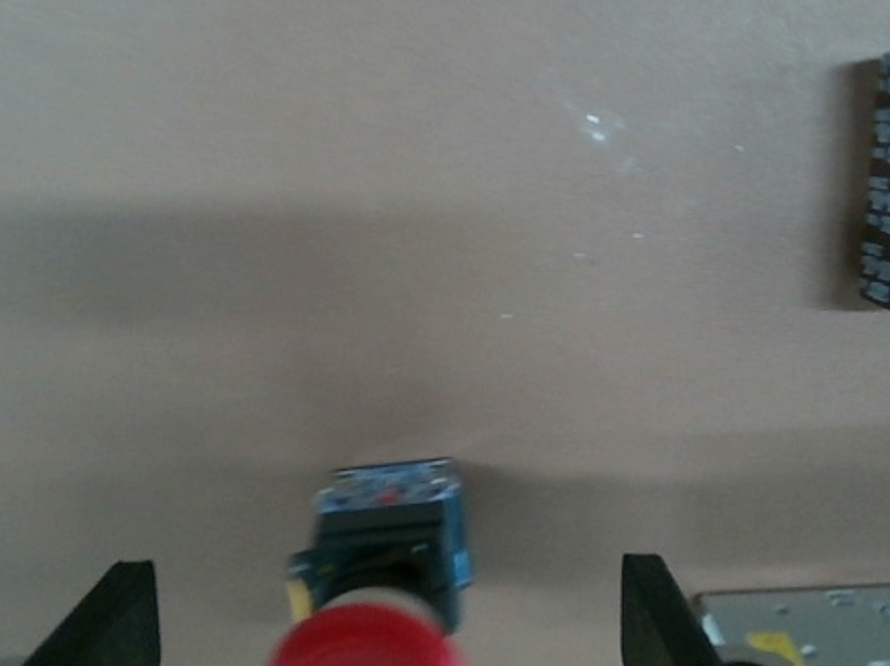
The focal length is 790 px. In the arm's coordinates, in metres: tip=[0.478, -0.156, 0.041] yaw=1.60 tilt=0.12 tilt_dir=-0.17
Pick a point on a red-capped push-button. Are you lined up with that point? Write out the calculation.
Red-capped push-button: pixel (372, 636)
Where the gripper would land: (393, 576)
Offset right in the picture ≈ -0.002 m
Offset up in the picture ≈ 0.002 m
Picture right, in the arm's axes = (cos(yaw), sin(yaw)) = (cos(1.60), sin(1.60)) = (-0.029, 1.000)
Picture up, in the arm's axes = (-sin(yaw), cos(yaw)) = (-1.000, -0.029)
Move = offset right * picture right + offset up * picture up = -0.002 * (-0.029, 1.000) + 0.002 * (-1.000, -0.029) = (-0.002, -0.002) m
New position = tip + move = (0.478, -0.156) + (-0.002, -0.002) = (0.476, -0.158) m
Length of the move = sqrt((-0.002)^2 + (-0.002)^2) = 0.003 m
Lined up (within 0.02 m)? 0.003 < 0.02, so yes
